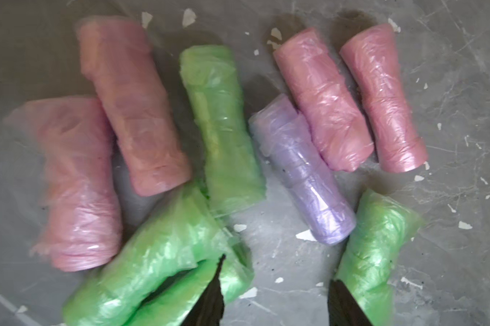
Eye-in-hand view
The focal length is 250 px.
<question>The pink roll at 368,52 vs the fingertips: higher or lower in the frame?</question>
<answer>In the frame, the pink roll at 368,52 appears higher than the fingertips.</answer>
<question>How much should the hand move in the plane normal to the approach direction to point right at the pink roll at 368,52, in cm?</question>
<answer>To line the gripper up with the pink roll at 368,52 in its own frame, it should move 6.7 centimeters to the right and 7.1 centimeters up.</answer>
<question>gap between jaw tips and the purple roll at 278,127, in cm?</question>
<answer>9.8 centimeters.</answer>
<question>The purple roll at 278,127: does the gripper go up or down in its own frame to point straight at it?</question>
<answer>For pointing at the purple roll at 278,127, the required vertical shift in the gripper's own frame is up.</answer>
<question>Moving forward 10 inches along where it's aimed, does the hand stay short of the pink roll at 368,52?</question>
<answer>No.</answer>
